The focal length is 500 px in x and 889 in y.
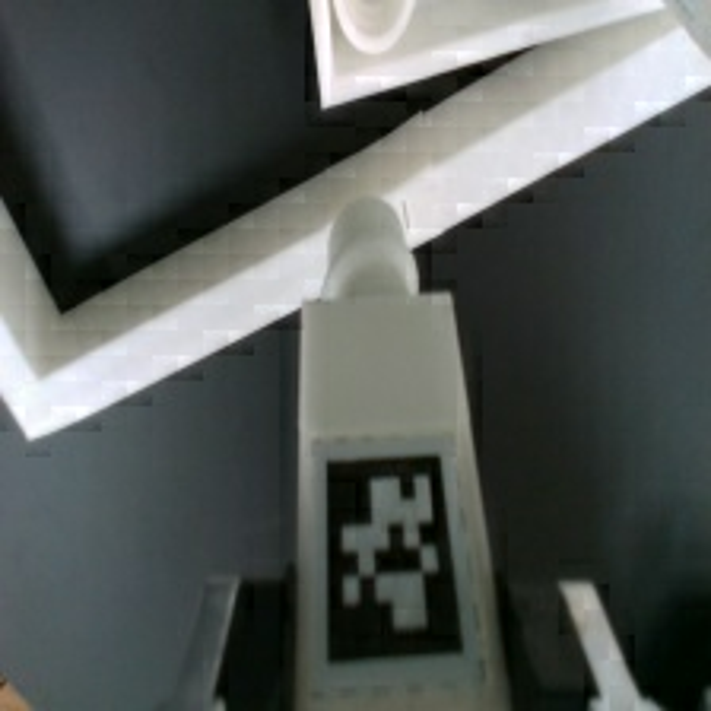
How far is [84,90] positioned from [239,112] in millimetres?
68

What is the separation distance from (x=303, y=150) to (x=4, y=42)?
13.1 centimetres

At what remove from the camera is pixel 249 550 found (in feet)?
1.165

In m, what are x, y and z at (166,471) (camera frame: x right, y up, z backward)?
(-0.123, -0.043, -0.319)

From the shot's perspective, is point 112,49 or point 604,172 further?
point 604,172

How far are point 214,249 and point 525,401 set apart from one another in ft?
0.645

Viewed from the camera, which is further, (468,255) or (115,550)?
(115,550)

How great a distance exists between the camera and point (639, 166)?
262 mm

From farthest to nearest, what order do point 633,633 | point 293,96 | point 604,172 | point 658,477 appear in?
point 633,633 > point 658,477 > point 604,172 > point 293,96

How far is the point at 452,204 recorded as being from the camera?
22.8 centimetres

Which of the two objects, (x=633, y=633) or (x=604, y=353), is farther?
(x=633, y=633)

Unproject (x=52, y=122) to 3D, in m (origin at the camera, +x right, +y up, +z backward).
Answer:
(-0.141, 0.059, -0.230)

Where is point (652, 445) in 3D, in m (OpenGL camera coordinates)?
(0.200, -0.037, -0.345)

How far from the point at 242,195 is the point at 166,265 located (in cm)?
4.5

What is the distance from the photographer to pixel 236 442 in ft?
1.031

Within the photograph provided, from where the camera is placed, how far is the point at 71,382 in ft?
0.813

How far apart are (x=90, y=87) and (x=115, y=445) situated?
132mm

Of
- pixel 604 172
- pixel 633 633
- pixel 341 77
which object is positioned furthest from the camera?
pixel 633 633

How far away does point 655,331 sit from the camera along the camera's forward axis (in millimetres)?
307

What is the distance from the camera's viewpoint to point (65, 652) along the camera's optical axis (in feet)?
1.252

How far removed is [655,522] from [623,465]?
0.054m

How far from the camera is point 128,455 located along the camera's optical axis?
311mm

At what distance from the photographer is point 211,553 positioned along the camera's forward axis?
13.89 inches
